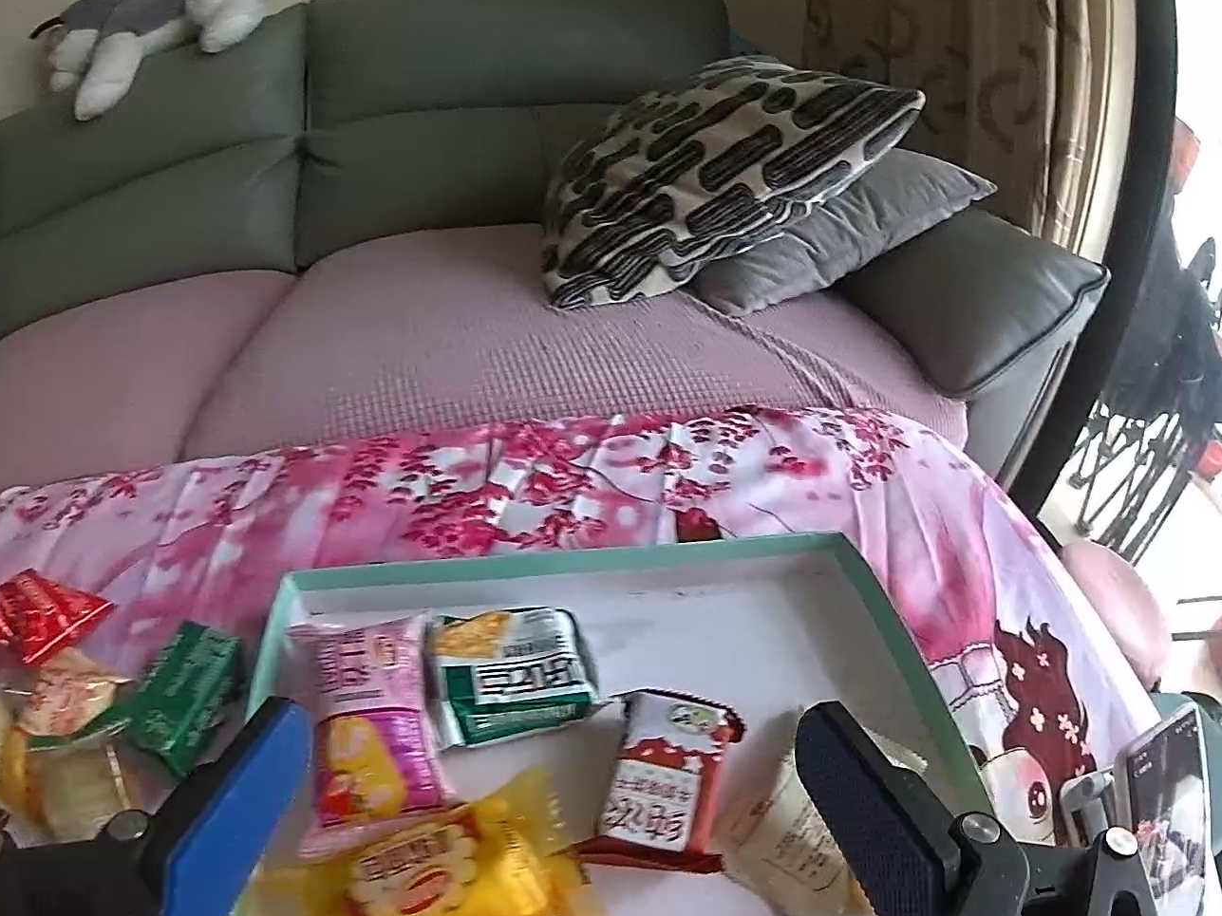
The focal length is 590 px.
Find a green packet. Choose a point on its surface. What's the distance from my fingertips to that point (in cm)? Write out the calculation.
Where the fingertips would meet: pixel (554, 692), depth ≈ 12.9 cm
Green packet: pixel (509, 673), depth ≈ 22.8 cm
Forward = object depth − fingertip depth = 22.8 − 12.9 = 9.9 cm
Right of the fingertips ≈ -1.7 cm
Down from the fingertips ≈ 2.0 cm
Total distance = √(forward² + right² + down²) = √(9.9² + (-1.7)² + 2.0²) = 10.2 cm
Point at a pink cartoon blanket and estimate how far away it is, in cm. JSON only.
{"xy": [193, 540], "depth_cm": 31.7}
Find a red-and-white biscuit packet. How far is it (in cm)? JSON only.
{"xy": [662, 797], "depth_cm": 19.0}
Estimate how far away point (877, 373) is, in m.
0.504
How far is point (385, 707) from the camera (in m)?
0.205
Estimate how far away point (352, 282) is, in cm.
63.8
